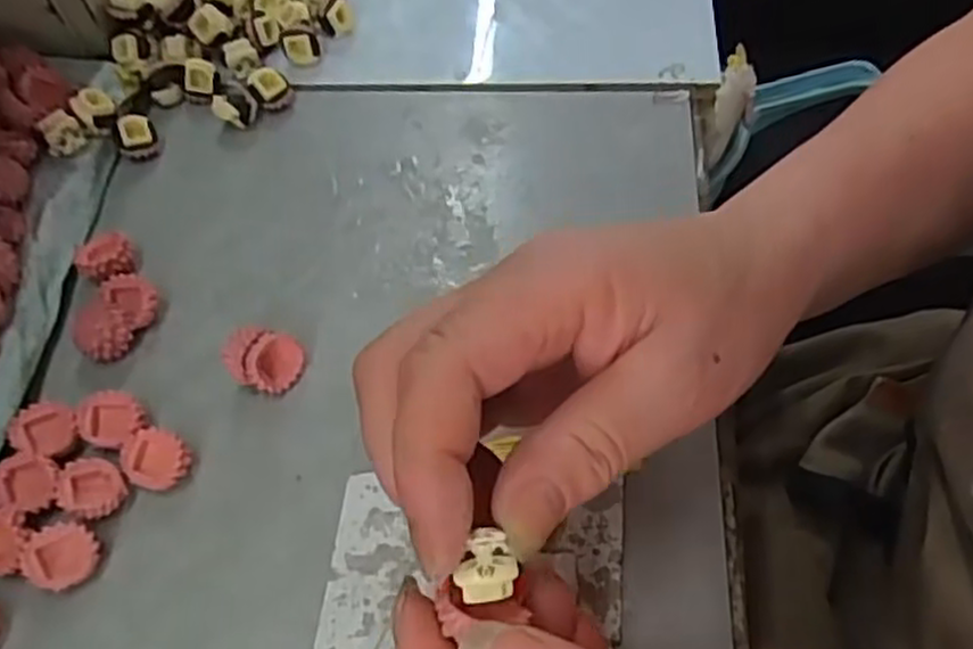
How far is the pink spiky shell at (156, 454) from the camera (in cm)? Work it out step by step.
Edges: (119, 458), (192, 458)
Physical size ≈ 2.4 cm
Size in pixels = 192 − 119 = 73 px
Focal length ≈ 830 px
Distance from the camera = focal length × physical size / size in pixels = 830 × 2.4 / 73 = 27.3 cm
